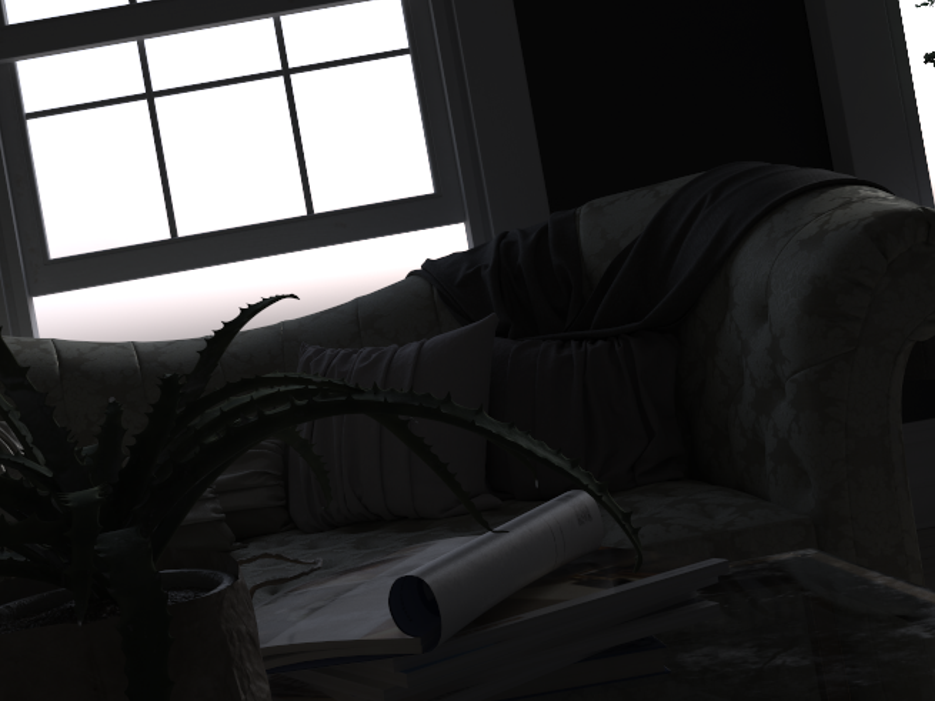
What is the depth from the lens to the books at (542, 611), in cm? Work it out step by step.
Edges: (395, 659), (728, 565)
Actual size across the view ≈ 29.7 cm
Size in the image = √((728 - 395)² + (659 - 565)²) = 346 px
Focal length ≈ 1270 px
Depth = focal length · actual size / size in the image = 1270 · 29.7 / 346 = 109.0 cm
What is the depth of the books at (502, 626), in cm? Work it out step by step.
Edges: (352, 690), (727, 562)
Actual size across the view ≈ 34.0 cm
Size in the image = √((727 - 352)² + (690 - 562)²) = 396 px
Depth = focal length · actual size / size in the image = 1270 · 34.0 / 396 = 109.0 cm
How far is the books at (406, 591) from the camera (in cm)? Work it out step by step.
Edges: (261, 646), (603, 538)
Actual size across the view ≈ 30.5 cm
Size in the image = √((603 - 261)² + (646 - 538)²) = 359 px
Depth = focal length · actual size / size in the image = 1270 · 30.5 / 359 = 107.9 cm
